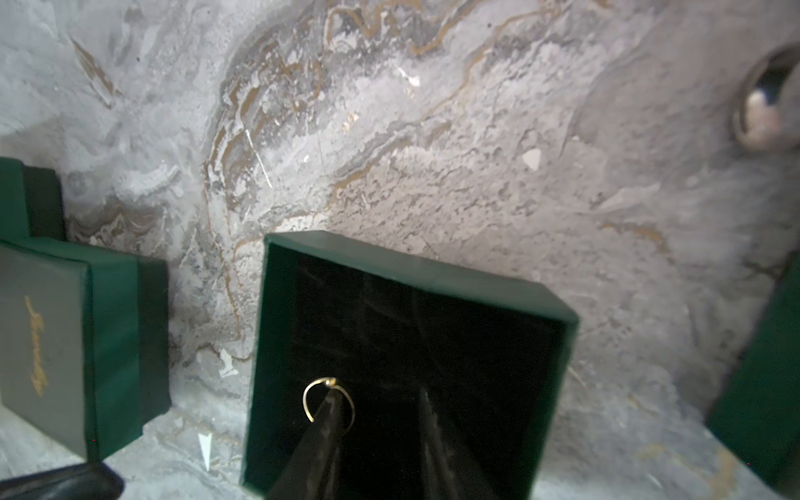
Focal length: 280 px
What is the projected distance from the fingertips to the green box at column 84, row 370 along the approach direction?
2.2 cm.
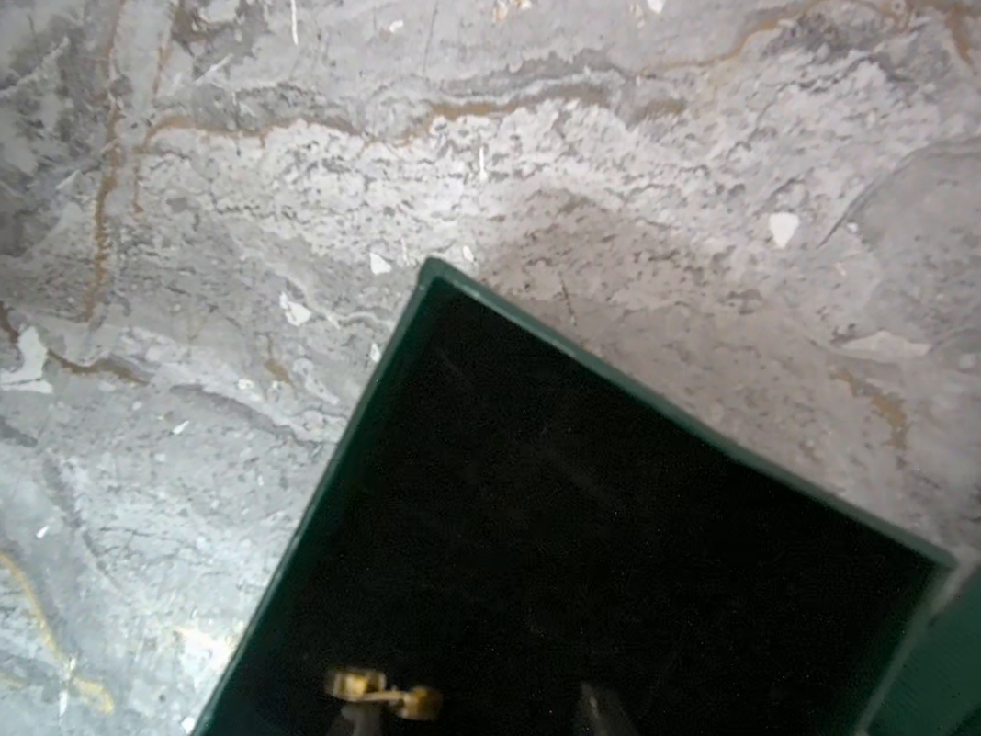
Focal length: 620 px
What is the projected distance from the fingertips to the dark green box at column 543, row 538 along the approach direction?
2.9 cm.
